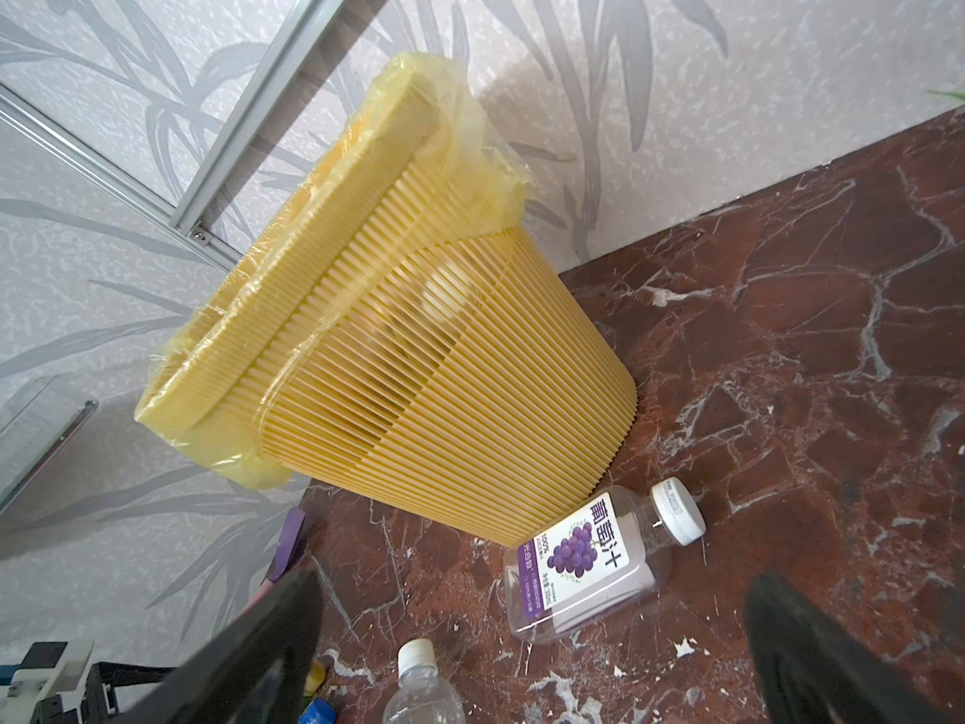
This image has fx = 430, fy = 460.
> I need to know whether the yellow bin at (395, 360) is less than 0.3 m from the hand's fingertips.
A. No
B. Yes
B
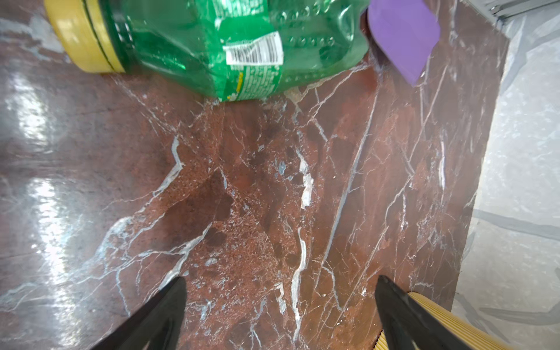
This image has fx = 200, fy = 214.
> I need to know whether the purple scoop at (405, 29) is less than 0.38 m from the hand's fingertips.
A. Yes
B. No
A
